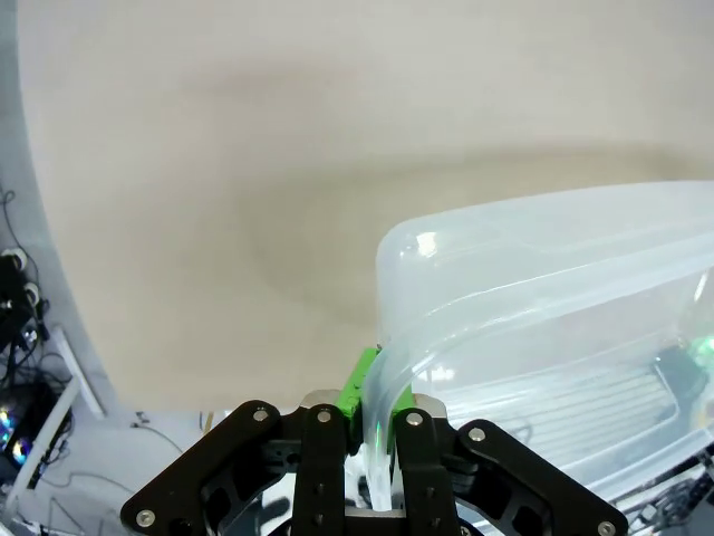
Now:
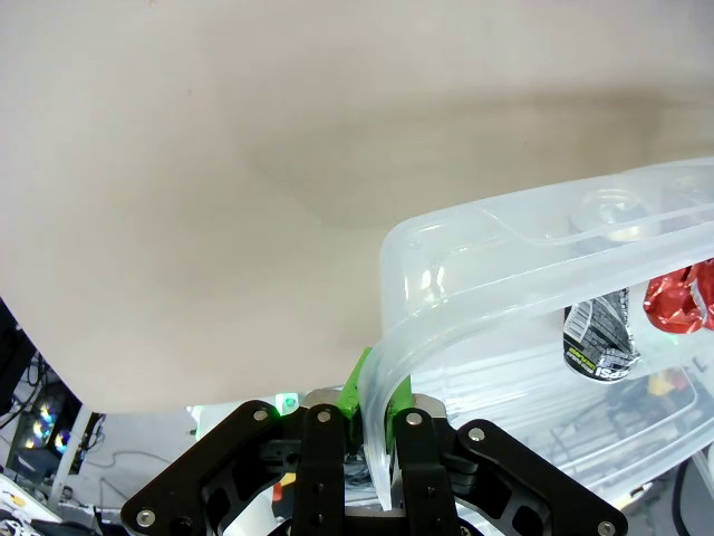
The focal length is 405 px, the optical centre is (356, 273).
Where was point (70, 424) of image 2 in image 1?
[34, 433]
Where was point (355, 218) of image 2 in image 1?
[591, 170]
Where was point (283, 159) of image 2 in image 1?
[550, 86]
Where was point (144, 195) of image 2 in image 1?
[377, 76]
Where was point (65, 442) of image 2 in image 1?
[24, 452]
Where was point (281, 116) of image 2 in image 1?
[558, 43]
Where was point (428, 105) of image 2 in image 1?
[659, 81]
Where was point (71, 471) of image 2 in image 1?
[29, 485]
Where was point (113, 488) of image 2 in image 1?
[62, 510]
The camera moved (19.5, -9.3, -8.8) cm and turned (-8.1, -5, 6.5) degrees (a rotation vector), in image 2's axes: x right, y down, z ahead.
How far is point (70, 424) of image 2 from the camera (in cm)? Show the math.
In image 1: (34, 433)
Lens distortion: too large to triangulate
Estimated depth: about 147.6 cm
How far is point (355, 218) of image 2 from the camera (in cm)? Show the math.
In image 1: (591, 170)
Lens distortion: too large to triangulate
Estimated depth: about 33.0 cm
